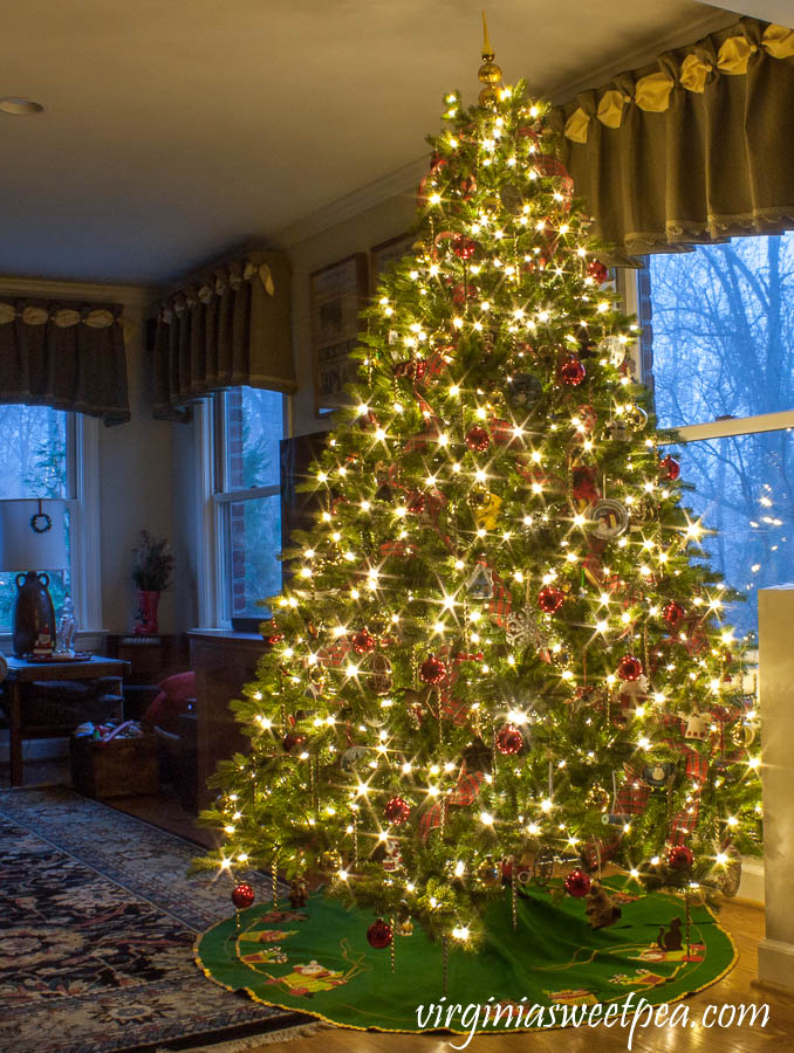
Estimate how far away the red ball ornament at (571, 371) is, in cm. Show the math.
Edge pixels: (571, 354), (571, 387)
True size ~ 7.9 cm
Size in the image = 387 - 354 = 33 px
Focal length ~ 1150 px
Distance = focal length * true size / size in the image = 1150 * 7.9 / 33 = 275.3 cm
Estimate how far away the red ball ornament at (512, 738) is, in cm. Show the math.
Edge pixels: (510, 724), (510, 755)
True size ~ 6.9 cm
Size in the image = 755 - 724 = 31 px
Distance = focal length * true size / size in the image = 1150 * 6.9 / 31 = 256.0 cm
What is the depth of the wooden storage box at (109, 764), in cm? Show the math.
Edge pixels: (71, 768), (158, 768)
True size ~ 39.4 cm
Size in the image = 158 - 71 = 87 px
Distance = focal length * true size / size in the image = 1150 * 39.4 / 87 = 520.8 cm
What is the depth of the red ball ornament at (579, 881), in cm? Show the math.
Edge pixels: (578, 868), (578, 898)
True size ~ 6.8 cm
Size in the image = 898 - 868 = 30 px
Distance = focal length * true size / size in the image = 1150 * 6.8 / 30 = 260.7 cm
